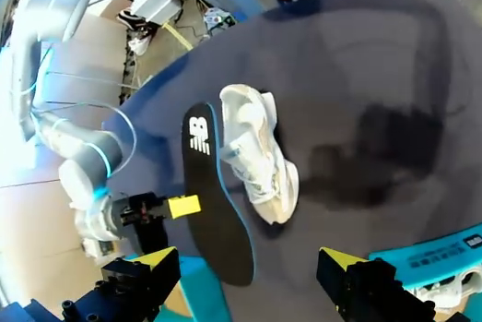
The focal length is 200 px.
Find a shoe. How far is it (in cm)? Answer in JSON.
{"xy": [256, 149], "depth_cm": 30.3}
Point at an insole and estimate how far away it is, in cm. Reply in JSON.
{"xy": [214, 191], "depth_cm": 24.0}
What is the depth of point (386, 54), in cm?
28.1
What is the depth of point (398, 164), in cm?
30.4
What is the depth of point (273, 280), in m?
0.444
